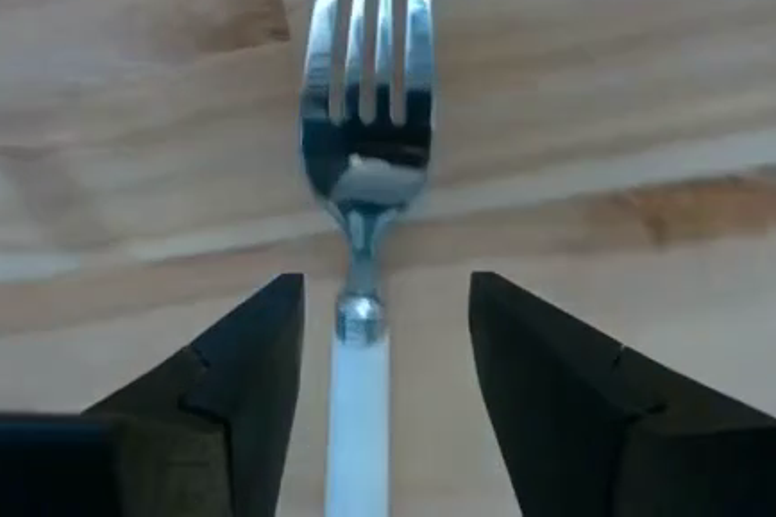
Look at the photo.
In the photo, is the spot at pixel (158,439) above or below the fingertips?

below

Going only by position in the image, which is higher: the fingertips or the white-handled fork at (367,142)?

the white-handled fork at (367,142)

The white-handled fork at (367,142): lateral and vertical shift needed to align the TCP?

0.2in left and 1.1in up

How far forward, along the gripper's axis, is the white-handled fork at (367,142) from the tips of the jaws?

0.3in

